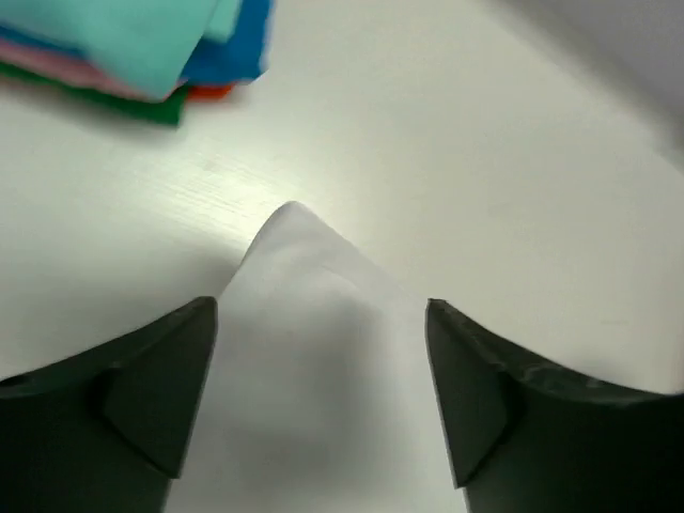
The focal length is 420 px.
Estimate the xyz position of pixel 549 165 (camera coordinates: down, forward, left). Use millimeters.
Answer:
(-88, 384, -199)

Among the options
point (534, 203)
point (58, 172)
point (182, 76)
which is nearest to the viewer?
point (182, 76)

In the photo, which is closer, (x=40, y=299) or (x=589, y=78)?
(x=40, y=299)

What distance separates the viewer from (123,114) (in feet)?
0.876

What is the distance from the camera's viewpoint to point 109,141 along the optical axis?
0.873 ft

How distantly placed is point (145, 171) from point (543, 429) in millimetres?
275

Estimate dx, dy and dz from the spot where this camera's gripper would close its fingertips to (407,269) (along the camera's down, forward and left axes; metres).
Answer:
(-0.009, 0.195, -0.066)

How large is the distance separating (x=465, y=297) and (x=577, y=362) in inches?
6.11

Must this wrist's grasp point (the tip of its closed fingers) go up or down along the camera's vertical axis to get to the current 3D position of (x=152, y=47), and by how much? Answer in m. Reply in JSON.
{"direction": "up", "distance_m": 0.111}

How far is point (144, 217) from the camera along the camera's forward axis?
0.908 ft

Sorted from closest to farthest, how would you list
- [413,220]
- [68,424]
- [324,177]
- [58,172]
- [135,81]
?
1. [68,424]
2. [135,81]
3. [58,172]
4. [324,177]
5. [413,220]

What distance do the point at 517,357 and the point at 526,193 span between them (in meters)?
0.327

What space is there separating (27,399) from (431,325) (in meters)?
0.111

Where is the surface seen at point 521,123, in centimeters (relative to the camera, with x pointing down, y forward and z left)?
(-12.2, 37.0, -16.6)

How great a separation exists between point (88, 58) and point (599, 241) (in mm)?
441

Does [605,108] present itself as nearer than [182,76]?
No

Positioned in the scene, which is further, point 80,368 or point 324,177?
point 324,177

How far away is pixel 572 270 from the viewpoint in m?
0.403

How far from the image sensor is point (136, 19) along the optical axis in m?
0.175

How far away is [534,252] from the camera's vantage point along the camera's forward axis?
1.266 ft

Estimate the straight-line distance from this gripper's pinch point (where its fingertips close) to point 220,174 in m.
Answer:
0.176

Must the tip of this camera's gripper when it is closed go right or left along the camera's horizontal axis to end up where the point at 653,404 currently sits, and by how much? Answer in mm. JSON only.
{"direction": "right", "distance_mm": 38}

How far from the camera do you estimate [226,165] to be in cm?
29.1

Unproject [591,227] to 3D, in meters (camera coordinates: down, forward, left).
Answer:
(-0.033, 0.407, -0.252)

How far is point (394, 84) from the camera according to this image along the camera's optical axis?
0.327 meters

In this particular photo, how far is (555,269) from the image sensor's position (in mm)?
396

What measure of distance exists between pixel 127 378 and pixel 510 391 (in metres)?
0.077
